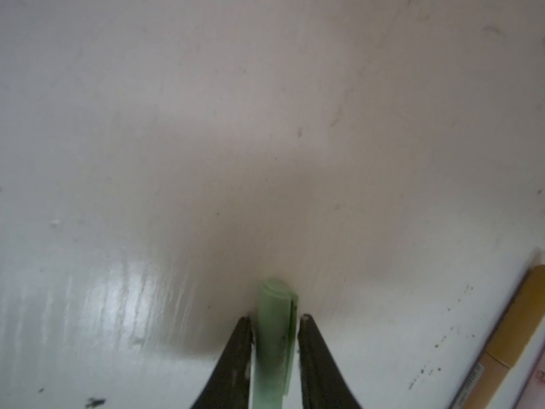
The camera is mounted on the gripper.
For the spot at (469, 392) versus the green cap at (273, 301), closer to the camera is the green cap at (273, 301).
